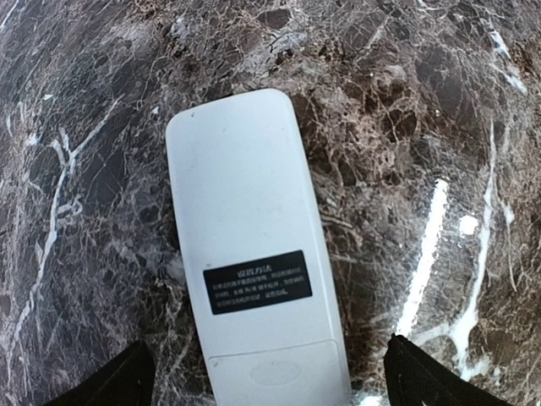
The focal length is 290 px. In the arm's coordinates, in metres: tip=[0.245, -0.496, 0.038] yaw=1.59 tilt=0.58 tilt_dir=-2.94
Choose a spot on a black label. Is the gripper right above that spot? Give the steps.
Black label: pixel (275, 279)
Spot straight below the gripper: (271, 355)
Error right in the picture ≈ 0.002 m
Error up in the picture ≈ 0.028 m
Picture right, in the arm's axes = (cos(yaw), sin(yaw)) = (cos(1.59), sin(1.59)) = (-0.019, 1.000)
Picture up, in the arm's axes = (-sin(yaw), cos(yaw)) = (-1.000, -0.019)
Move = error right × picture right + error up × picture up = 0.002 × (-0.019, 1.000) + 0.028 × (-1.000, -0.019) = (-0.028, 0.001) m
Goal = tip + move = (0.245, -0.496) + (-0.028, 0.001) = (0.217, -0.495) m
Distance to move = √((-0.028)² + 0.001²) = 0.028 m
Lined up (within 0.02 m)? 0.028 ≥ 0.02, so no
